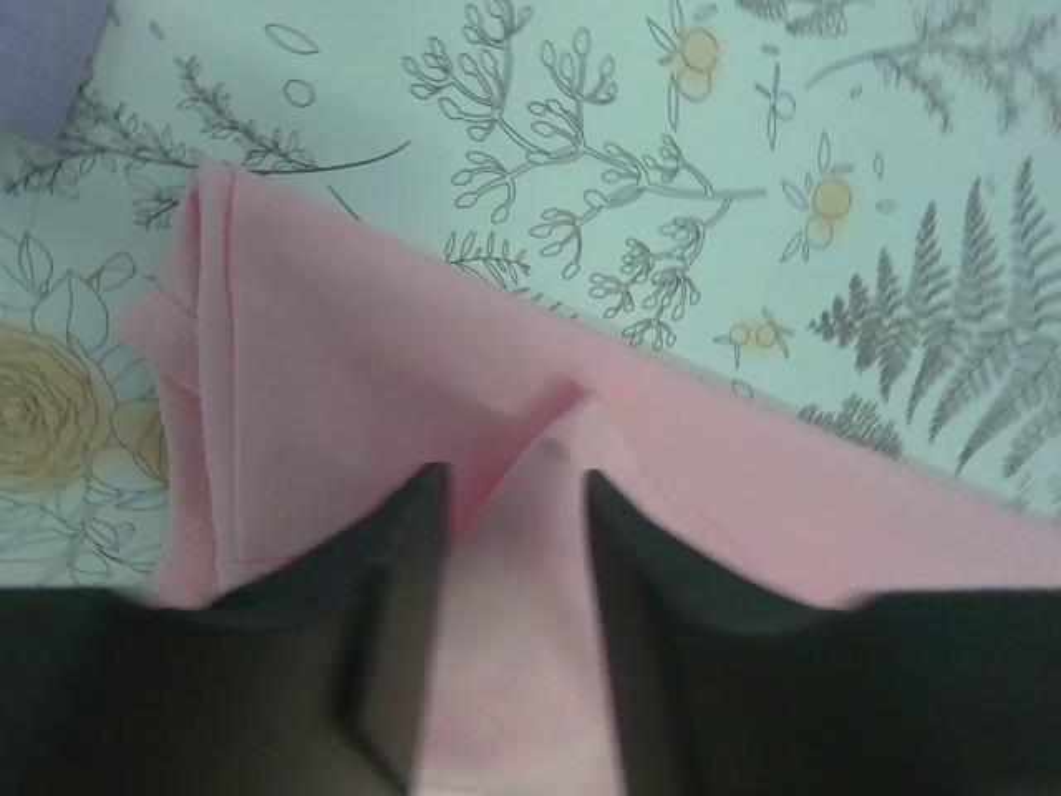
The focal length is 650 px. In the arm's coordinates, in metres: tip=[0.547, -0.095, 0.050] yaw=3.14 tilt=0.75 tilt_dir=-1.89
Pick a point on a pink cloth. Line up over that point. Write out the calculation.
Pink cloth: pixel (329, 360)
Spot straight below the gripper: (492, 462)
Gap right in the image ≈ -0.040 m
Gap up in the image ≈ 0.027 m
Image right, in the arm's axes = (cos(yaw), sin(yaw)) = (cos(3.14), sin(3.14)) = (-1.000, 0.002)
Image up, in the arm's axes = (-sin(yaw), cos(yaw)) = (-0.002, -1.000)
Move = gap right * image right + gap up * image up = -0.040 * (-1.000, 0.002) + 0.027 * (-0.002, -1.000) = (0.040, -0.027) m
Target = tip + move = (0.547, -0.095) + (0.040, -0.027) = (0.587, -0.122) m
Length of the move = sqrt(0.040^2 + (-0.027)^2) = 0.048 m
Lined up already (within 0.02 m)? 0.048 >= 0.02, so no
